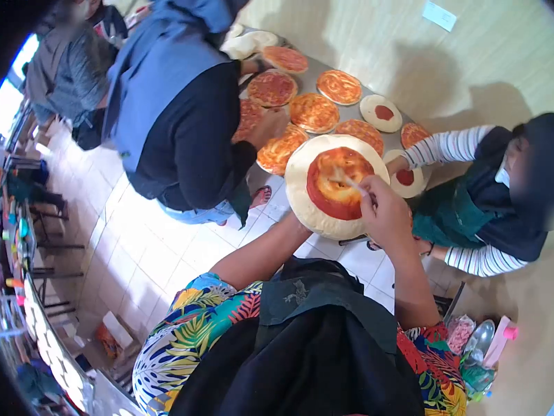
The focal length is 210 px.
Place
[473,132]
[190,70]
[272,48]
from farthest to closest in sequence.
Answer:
[272,48], [473,132], [190,70]

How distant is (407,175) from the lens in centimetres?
71.1

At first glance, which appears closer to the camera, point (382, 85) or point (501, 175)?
point (501, 175)

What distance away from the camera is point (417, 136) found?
0.757 m

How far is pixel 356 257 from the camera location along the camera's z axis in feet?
4.340

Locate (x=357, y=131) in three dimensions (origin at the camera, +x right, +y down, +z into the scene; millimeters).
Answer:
(307, -303, 747)

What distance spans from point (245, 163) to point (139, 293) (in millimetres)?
1472

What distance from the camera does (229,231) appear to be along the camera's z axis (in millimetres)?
1404

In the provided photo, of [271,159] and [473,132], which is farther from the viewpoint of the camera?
[271,159]

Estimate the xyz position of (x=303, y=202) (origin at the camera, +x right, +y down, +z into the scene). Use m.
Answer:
(0.044, -0.008, 0.349)

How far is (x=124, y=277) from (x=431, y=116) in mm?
2190

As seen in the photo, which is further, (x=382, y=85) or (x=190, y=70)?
(x=382, y=85)

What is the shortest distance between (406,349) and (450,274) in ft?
5.606

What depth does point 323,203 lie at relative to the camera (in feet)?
1.138

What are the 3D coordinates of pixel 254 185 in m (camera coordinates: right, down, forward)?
(-0.157, -0.152, 1.452)

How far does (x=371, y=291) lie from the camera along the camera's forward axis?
1288 millimetres

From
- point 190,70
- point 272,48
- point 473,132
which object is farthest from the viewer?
point 272,48

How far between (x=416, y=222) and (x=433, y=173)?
0.252 m

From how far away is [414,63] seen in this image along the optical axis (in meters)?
0.514

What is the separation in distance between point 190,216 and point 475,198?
0.806 meters

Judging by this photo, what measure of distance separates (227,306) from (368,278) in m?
1.303

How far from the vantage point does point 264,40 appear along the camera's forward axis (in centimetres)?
79.7

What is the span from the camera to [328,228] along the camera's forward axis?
35.2 cm
